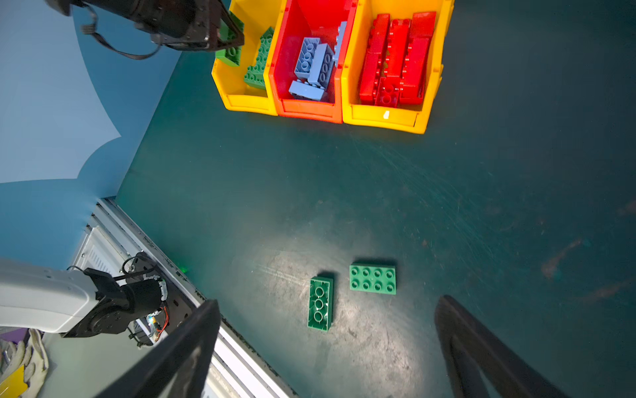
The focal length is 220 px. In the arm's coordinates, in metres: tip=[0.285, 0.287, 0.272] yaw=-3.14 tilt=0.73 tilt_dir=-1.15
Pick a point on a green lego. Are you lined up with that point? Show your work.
Green lego: at (369, 278)
Spot straight below the gripper: (375, 255)
Offset right in the image ~ -0.008 m
Offset up in the image ~ -0.028 m
Image right, in the arm's axes = (cos(yaw), sin(yaw)) = (cos(-3.14), sin(-3.14)) = (-1.000, -0.002)
Image up, in the arm's axes = (-sin(yaw), cos(yaw)) = (0.002, -1.000)
Move = offset right * image right + offset up * image up = -0.008 * (-1.000, -0.002) + (-0.028) * (0.002, -1.000) = (0.008, 0.028) m
New position = tip + move = (0.285, 0.287) + (0.008, 0.028) = (0.293, 0.315) m
Length of the move = sqrt(0.008**2 + 0.028**2) = 0.029 m
Lined up (within 0.02 m)? 0.029 >= 0.02, so no
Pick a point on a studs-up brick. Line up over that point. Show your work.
Studs-up brick: at (321, 69)
Spot straight below the gripper: (375, 255)
Offset right in the image ~ -0.071 m
Offset up in the image ~ 0.280 m
Image right, in the arm's axes = (cos(yaw), sin(yaw)) = (cos(-3.14), sin(-3.14)) = (-1.000, -0.002)
Image up, in the arm's axes = (-sin(yaw), cos(yaw)) = (0.002, -1.000)
Move = offset right * image right + offset up * image up = -0.071 * (-1.000, -0.002) + 0.280 * (0.002, -1.000) = (0.072, -0.280) m
New position = tip + move = (0.285, 0.287) + (0.072, -0.280) = (0.357, 0.007) m
Length of the move = sqrt(0.072**2 + (-0.280)**2) = 0.289 m
Lined up before the move (within 0.02 m)? 0.289 >= 0.02, so no
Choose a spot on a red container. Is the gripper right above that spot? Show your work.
Red container: at (312, 18)
Spot straight below the gripper: (375, 255)
Offset right in the image ~ -0.083 m
Offset up in the image ~ 0.369 m
Image right, in the arm's axes = (cos(yaw), sin(yaw)) = (cos(-3.14), sin(-3.14)) = (-1.000, -0.002)
Image up, in the arm's axes = (-sin(yaw), cos(yaw)) = (0.002, -1.000)
Move = offset right * image right + offset up * image up = -0.083 * (-1.000, -0.002) + 0.369 * (0.002, -1.000) = (0.084, -0.369) m
New position = tip + move = (0.285, 0.287) + (0.084, -0.369) = (0.369, -0.082) m
Length of the move = sqrt(0.084**2 + (-0.369)**2) = 0.378 m
Lined up (within 0.02 m)? 0.378 >= 0.02, so no
